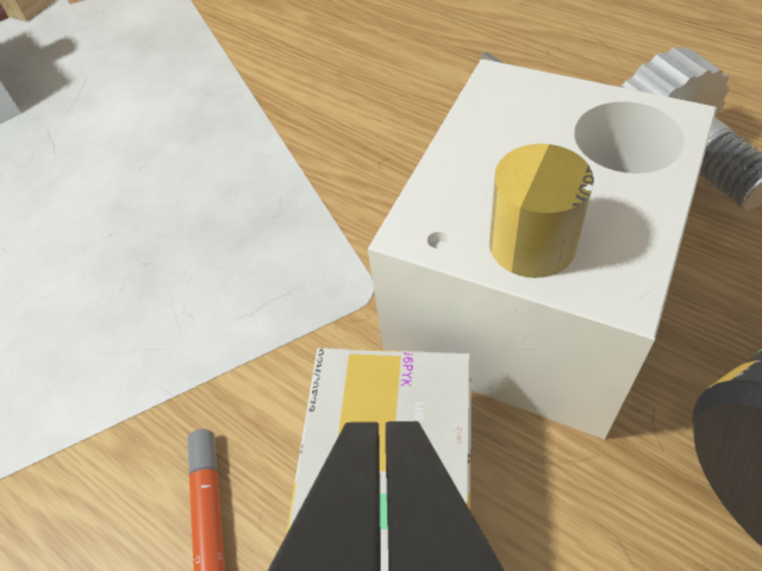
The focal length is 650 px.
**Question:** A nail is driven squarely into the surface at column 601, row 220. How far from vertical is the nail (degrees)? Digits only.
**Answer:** 0

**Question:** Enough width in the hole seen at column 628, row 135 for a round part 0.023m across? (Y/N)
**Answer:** Y.

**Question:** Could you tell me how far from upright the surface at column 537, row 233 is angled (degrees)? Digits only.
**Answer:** 0

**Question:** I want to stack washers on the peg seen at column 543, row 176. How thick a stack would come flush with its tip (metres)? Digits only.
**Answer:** 0.026

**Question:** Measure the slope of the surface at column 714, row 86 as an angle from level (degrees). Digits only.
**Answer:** 90

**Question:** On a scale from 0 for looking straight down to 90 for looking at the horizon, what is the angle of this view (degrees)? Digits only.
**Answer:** 36

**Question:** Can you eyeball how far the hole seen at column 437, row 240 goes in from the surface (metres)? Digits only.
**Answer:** 0.004

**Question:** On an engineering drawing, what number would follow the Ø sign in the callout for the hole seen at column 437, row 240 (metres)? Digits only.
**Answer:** 0.006

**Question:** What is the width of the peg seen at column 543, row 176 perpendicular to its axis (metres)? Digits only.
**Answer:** 0.024

